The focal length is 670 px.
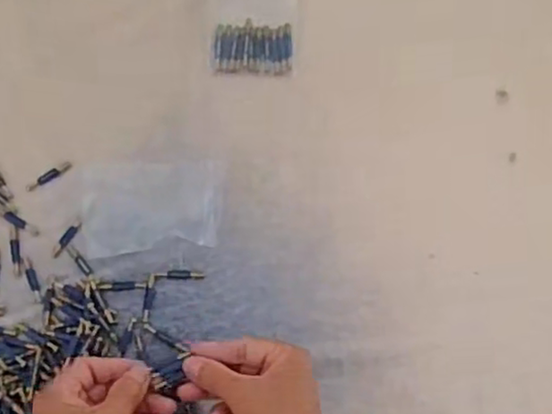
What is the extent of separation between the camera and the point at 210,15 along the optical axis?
599 mm

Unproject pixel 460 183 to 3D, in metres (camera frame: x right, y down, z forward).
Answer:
(0.164, -0.019, 0.606)

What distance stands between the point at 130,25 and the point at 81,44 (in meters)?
0.044

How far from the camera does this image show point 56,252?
1.763 feet

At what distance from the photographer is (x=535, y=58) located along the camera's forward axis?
2.076ft

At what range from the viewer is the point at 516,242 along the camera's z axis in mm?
589

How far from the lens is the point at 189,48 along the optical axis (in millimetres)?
593

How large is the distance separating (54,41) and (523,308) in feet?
1.505

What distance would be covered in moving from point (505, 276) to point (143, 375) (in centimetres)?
32.6

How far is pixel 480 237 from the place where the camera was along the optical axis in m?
0.592

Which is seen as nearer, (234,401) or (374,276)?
(234,401)

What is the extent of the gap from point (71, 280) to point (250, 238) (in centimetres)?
15.0

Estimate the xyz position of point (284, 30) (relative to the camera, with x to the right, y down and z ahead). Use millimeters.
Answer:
(7, -149, 605)

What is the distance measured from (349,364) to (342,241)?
0.106 metres

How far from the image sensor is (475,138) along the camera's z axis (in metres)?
0.614

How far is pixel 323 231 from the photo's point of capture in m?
0.578

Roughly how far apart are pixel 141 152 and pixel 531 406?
394mm

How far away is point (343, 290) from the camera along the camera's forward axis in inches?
22.27

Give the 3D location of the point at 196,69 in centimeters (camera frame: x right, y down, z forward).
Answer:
(-6.8, -11.4, 59.0)
